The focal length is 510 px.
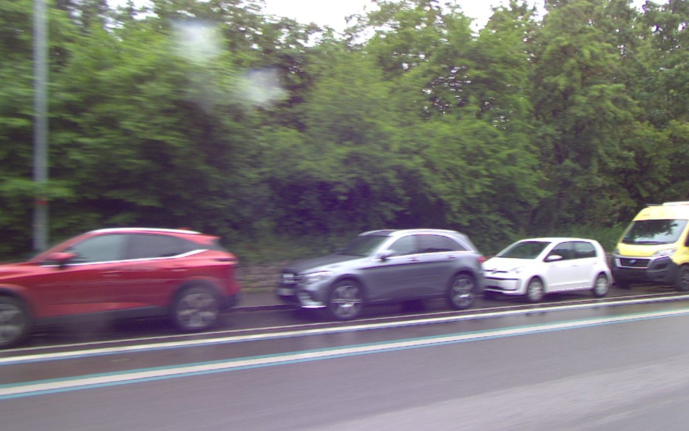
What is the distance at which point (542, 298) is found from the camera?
11881 mm

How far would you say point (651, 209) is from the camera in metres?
15.8

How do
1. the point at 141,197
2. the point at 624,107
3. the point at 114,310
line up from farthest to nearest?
1. the point at 624,107
2. the point at 141,197
3. the point at 114,310

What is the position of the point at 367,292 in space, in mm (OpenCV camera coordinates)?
(440, 1414, 9689)

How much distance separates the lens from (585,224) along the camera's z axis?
19.9 metres

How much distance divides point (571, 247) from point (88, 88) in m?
11.9

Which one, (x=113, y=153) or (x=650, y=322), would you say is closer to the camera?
(x=650, y=322)

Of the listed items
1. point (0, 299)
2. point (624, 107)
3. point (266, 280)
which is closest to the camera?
point (0, 299)

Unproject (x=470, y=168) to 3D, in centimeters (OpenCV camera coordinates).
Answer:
(389, -139, 1585)

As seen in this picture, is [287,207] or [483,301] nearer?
[483,301]

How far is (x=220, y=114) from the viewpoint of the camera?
10.6 metres

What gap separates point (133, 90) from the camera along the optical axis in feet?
34.7

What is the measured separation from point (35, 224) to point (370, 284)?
22.3ft

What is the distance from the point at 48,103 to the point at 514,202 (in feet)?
48.3

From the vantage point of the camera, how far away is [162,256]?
8046 mm

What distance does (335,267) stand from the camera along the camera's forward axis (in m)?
9.27

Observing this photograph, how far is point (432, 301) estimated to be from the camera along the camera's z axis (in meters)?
11.0

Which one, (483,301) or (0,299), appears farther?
(483,301)

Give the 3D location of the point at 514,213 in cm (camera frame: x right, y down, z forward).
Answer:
(659, -9, 1975)

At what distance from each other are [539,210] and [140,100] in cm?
1621

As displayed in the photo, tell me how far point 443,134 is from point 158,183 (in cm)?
742

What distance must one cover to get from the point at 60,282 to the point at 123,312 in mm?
1011

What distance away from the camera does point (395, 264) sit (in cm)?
992
